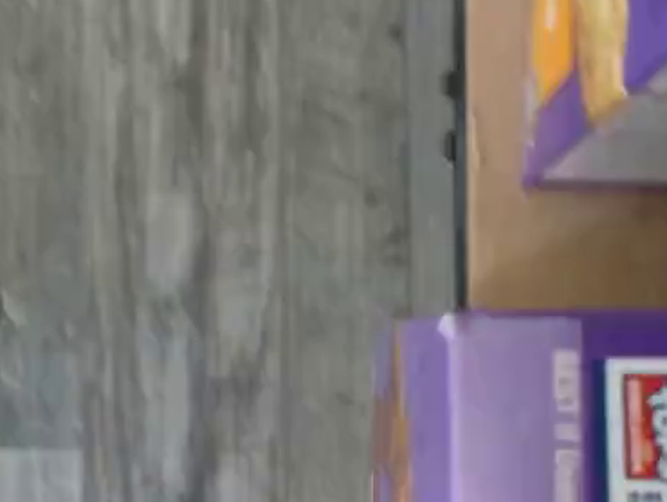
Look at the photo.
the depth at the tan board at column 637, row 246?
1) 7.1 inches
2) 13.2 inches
2
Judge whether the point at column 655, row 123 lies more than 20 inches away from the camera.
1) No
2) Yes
1
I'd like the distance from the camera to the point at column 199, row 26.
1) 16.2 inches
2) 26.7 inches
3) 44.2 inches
1
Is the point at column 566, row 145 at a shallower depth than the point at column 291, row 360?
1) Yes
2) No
1
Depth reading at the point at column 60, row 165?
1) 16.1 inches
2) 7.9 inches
1
